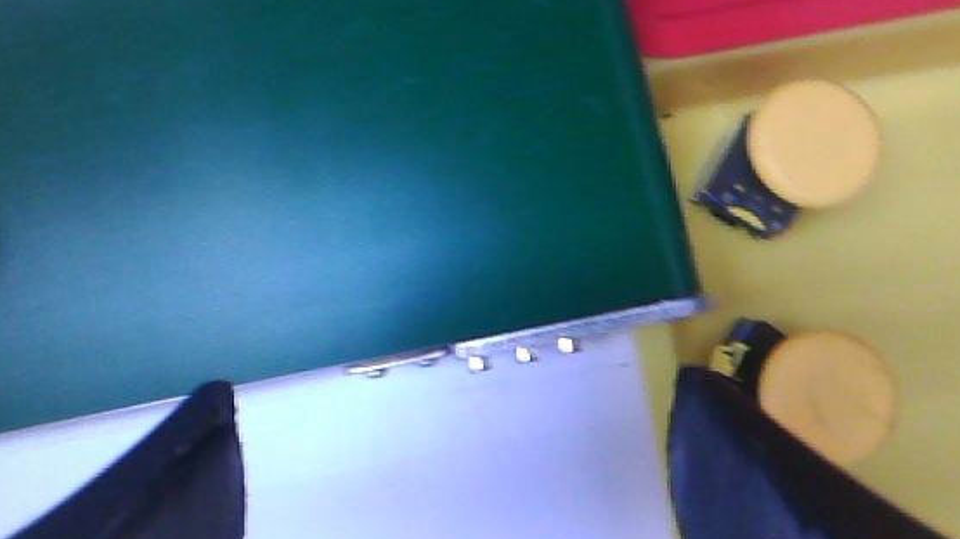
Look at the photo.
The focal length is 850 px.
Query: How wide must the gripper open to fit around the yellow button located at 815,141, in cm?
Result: To grasp the yellow button located at 815,141, the gripper must open about 3.8 centimeters.
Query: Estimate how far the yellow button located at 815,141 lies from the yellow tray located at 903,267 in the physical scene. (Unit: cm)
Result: The Euclidean distance from the yellow tray located at 903,267 to the yellow button located at 815,141 measures 10.4 centimeters.
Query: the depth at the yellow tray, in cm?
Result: The yellow tray is at a depth of 32.2 centimeters.
